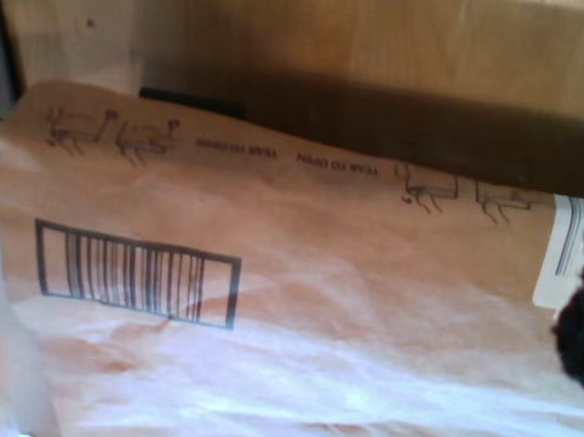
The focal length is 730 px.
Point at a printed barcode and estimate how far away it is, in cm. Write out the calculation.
Pixel: (178, 282)
Endpoints: (38, 256), (237, 294)
Size in the image = √((237 − 38)² + (294 − 256)²) = 203 px
Actual size ≈ 7.3 cm
Distance = focal length × actual size / size in the image = 730 × 7.3 / 203 = 26.3 cm
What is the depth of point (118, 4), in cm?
31.3
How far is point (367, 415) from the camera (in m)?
0.319
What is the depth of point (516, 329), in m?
0.246
